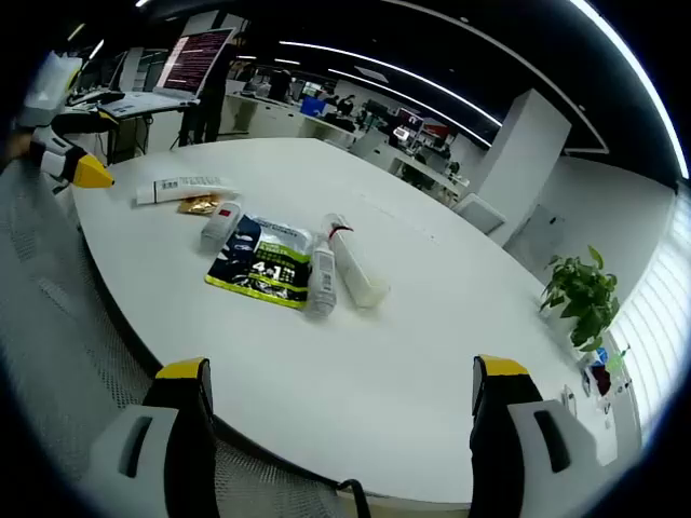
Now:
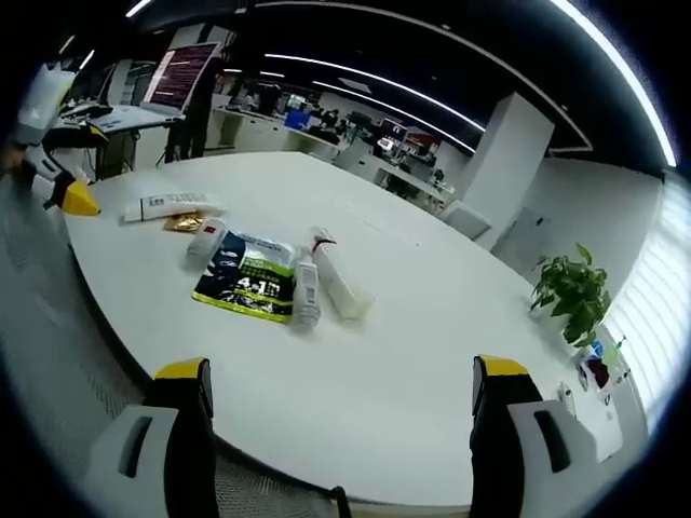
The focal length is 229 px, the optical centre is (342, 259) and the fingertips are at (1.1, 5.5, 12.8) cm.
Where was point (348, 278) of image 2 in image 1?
[365, 266]
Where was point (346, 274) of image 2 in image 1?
[362, 262]
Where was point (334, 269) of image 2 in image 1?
[350, 256]
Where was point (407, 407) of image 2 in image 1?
[416, 400]
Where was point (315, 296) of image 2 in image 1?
[332, 283]
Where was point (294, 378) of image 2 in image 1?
[306, 365]
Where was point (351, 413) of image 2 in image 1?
[361, 404]
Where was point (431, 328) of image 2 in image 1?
[443, 321]
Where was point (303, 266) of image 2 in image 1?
[320, 252]
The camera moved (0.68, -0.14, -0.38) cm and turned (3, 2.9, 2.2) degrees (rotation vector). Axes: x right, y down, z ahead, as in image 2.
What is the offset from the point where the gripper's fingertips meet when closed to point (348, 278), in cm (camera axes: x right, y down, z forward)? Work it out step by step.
Same point in image 1: (365, 266)
Lens distortion: small
With the camera's turn undone = (365, 266) rotated by (-3, -2.9, -2.2) degrees = (354, 277)
Parallax in x = 354 - 348 = 6 px, too small to triangulate
Estimated depth ≈ 28.9 cm
Right of the camera = (x - centre x) * depth / focal length = (348 - 342) * 28.9 / 229 = 0.8 cm
Down from the camera = (y - centre y) * depth / focal length = (278 - 259) * 28.9 / 229 = 2.4 cm
Offset = (right, down, depth) - fingertips = (0.8, 2.4, 28.9) - (1.1, 5.5, 12.8) = (-0.3, -3.1, 16.1) cm
Would the fingertips close on that exact spot? no
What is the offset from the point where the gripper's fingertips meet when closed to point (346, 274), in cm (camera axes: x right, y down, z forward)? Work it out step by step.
Same point in image 1: (362, 262)
Lens distortion: small
With the camera's turn undone = (362, 262) rotated by (-3, -2.9, -2.2) degrees = (351, 273)
Parallax in x = 351 - 346 = 5 px, too small to triangulate
Estimated depth ≈ 29.7 cm
Right of the camera = (x - centre x) * depth / focal length = (346 - 342) * 29.7 / 229 = 0.5 cm
Down from the camera = (y - centre y) * depth / focal length = (274 - 259) * 29.7 / 229 = 1.9 cm
Offset = (right, down, depth) - fingertips = (0.5, 1.9, 29.7) - (1.1, 5.5, 12.8) = (-0.6, -3.6, 16.9) cm
Would the fingertips close on that exact spot? no
